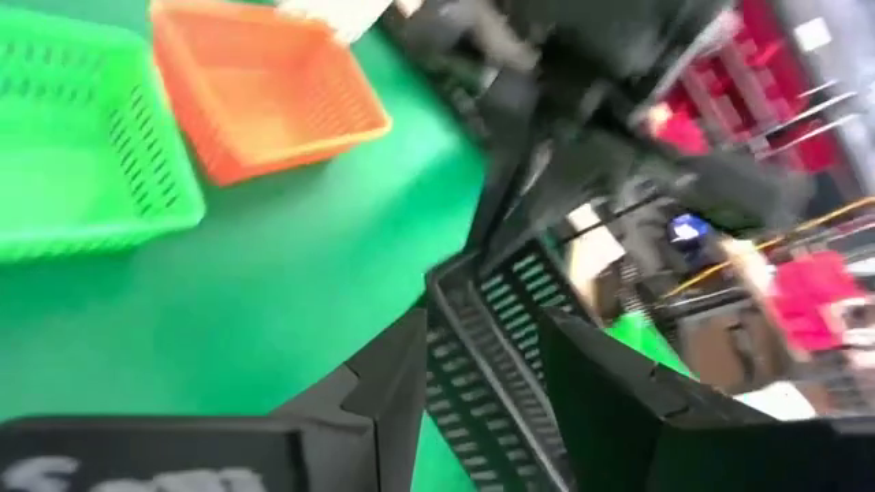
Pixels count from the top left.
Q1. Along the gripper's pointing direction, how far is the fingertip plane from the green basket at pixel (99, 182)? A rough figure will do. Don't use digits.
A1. Sixteen centimetres

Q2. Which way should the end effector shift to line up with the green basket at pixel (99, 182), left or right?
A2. Left

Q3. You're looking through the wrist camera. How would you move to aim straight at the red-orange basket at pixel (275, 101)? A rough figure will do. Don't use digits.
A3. Left fifteen centimetres; up four centimetres

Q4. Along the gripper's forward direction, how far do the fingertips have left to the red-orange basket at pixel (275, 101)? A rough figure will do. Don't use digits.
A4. Thirty-one centimetres

